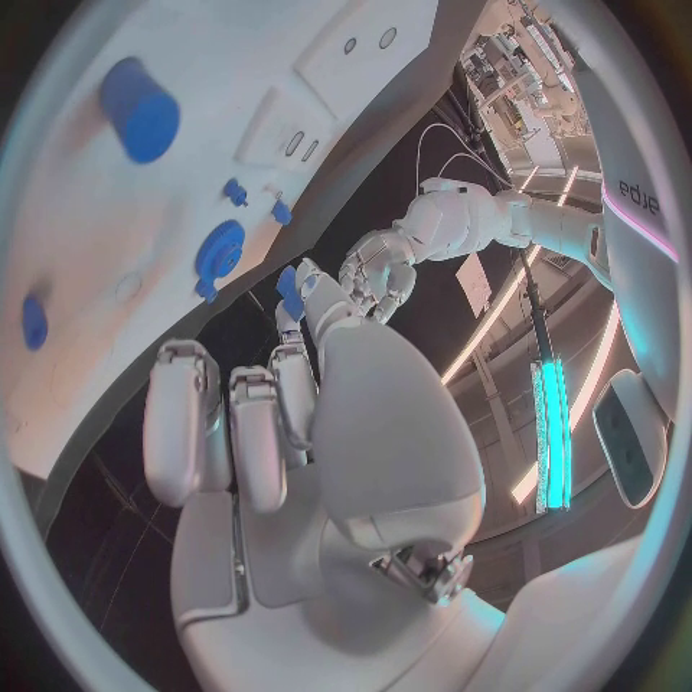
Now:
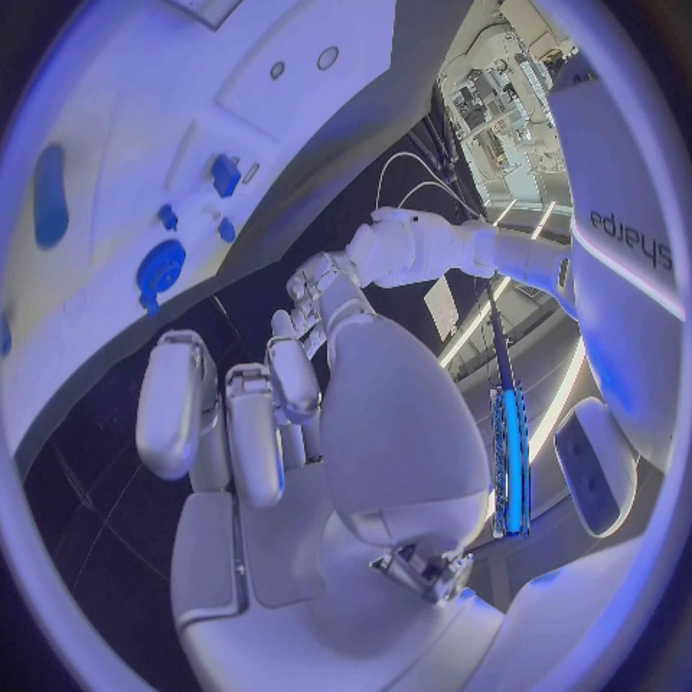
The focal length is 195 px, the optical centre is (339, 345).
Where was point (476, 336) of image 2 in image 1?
[508, 312]
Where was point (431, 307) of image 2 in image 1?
[464, 283]
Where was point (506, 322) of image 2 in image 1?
[540, 294]
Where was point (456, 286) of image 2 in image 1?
[490, 259]
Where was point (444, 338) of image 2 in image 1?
[478, 314]
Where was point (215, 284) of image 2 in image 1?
[263, 271]
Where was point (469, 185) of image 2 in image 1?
[493, 154]
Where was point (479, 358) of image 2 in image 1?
[510, 335]
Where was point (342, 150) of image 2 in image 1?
[382, 127]
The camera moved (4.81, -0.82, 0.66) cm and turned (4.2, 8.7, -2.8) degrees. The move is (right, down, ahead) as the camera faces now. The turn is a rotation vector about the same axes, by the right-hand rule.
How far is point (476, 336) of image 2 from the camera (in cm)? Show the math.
Same point in image 1: (508, 312)
Lens distortion: too large to triangulate
Estimated depth ≈ 278.0 cm
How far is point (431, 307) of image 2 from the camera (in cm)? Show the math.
Same point in image 1: (464, 283)
Lens distortion: too large to triangulate
Estimated depth ≈ 113.7 cm
